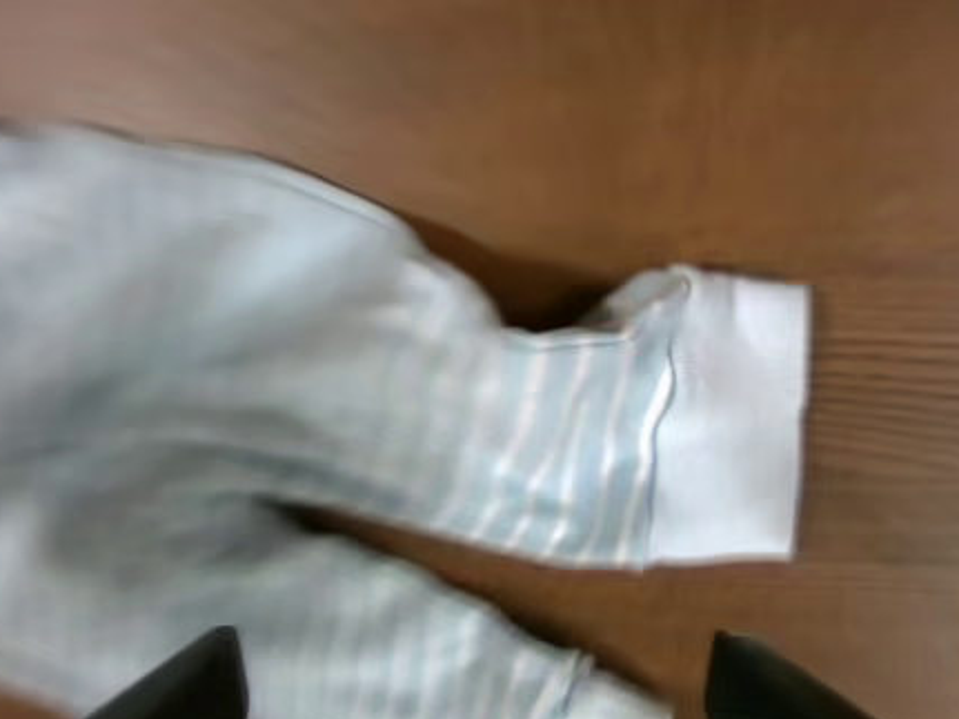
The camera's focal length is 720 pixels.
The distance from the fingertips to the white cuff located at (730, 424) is 103 mm.
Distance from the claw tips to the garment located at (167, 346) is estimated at 157 mm.
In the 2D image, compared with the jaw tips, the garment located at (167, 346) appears higher.
